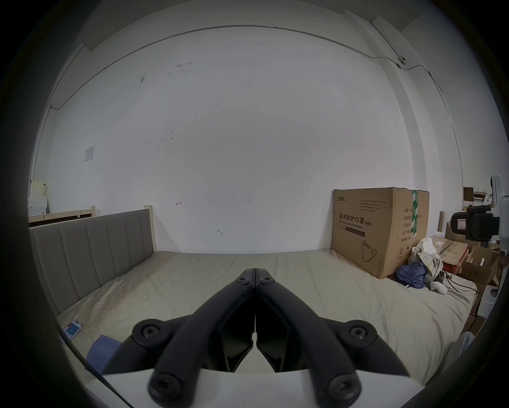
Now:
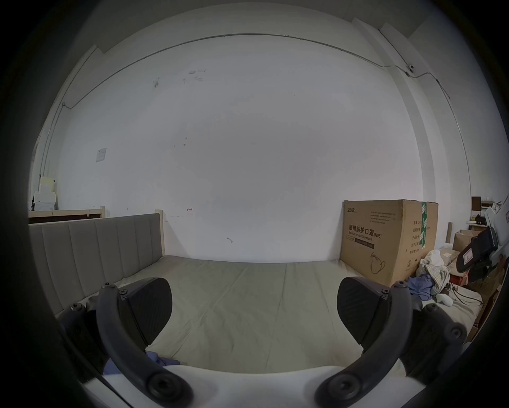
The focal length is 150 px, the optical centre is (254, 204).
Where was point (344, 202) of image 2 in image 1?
[334, 191]
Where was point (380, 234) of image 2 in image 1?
[371, 222]
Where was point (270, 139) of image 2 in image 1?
[258, 129]
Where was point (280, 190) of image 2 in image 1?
[268, 180]
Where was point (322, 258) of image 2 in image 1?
[313, 247]
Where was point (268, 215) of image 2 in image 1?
[257, 206]
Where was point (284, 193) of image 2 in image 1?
[273, 183]
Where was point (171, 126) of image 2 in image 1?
[158, 121]
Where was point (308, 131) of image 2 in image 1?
[296, 121]
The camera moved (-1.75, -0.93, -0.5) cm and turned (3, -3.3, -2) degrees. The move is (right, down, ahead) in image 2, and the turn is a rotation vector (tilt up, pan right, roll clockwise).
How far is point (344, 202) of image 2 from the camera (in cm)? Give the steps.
Match in image 1: (334, 191)
Lens distortion: too large to triangulate
Depth: about 110.7 cm
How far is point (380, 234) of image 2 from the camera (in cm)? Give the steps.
Match in image 1: (371, 222)
Lens distortion: too large to triangulate
Depth: about 66.5 cm
